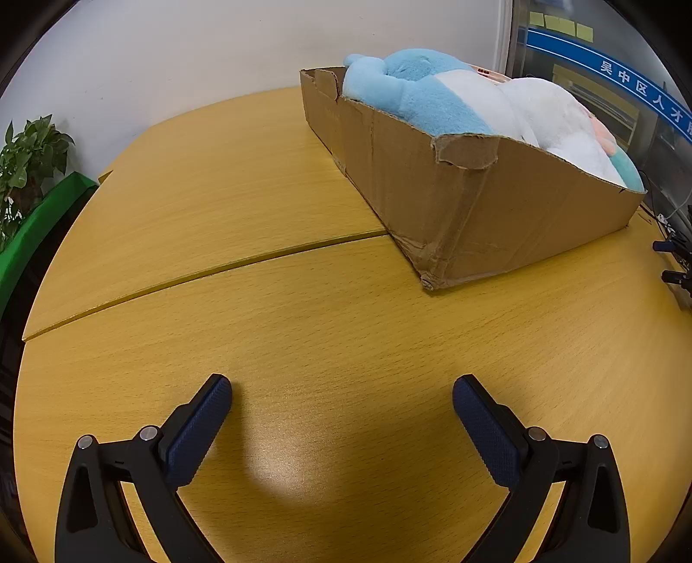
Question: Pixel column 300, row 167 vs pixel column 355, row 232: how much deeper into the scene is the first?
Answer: By about 2.7 inches.

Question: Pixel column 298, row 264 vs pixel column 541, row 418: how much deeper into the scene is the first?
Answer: By about 2.7 inches.

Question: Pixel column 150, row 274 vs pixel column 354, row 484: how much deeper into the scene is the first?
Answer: By about 3.1 inches.

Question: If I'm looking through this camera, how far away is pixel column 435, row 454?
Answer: Pixel column 435, row 454 sits about 4.6 inches away.

